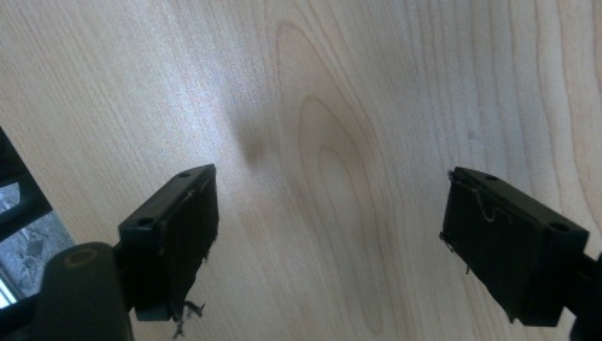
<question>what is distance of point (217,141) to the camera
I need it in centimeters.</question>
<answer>13.1</answer>
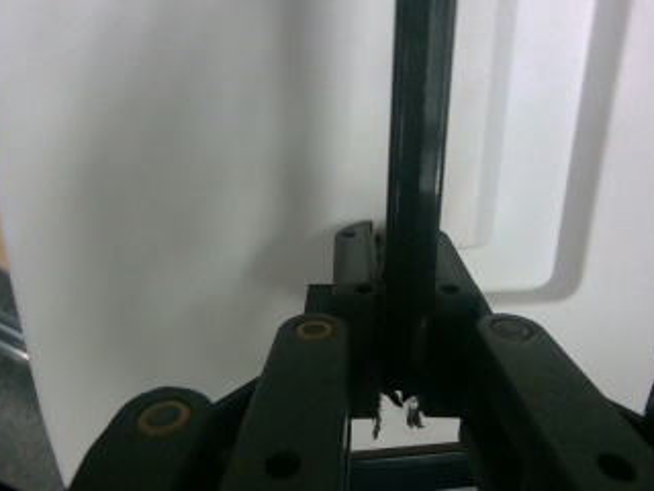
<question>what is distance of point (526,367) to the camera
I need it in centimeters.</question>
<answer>6.5</answer>
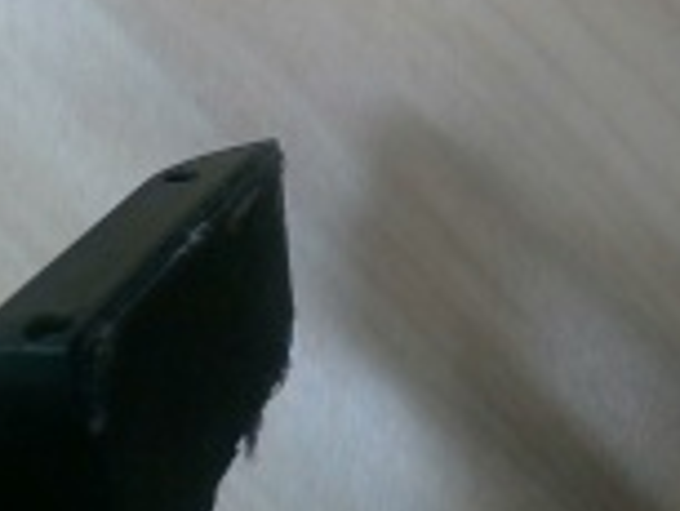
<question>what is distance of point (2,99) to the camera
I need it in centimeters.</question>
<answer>13.4</answer>
